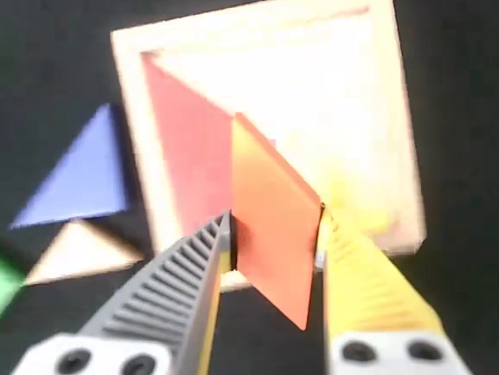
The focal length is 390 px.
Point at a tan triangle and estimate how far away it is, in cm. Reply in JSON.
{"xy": [78, 249], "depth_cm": 17.7}
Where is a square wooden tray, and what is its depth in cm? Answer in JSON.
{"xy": [393, 89], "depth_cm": 17.4}
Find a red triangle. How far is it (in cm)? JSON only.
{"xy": [185, 145], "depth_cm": 16.8}
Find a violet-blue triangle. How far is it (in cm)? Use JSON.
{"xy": [79, 177], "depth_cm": 16.9}
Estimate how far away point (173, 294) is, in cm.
9.0
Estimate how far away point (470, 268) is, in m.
0.192
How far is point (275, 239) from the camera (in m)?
0.128
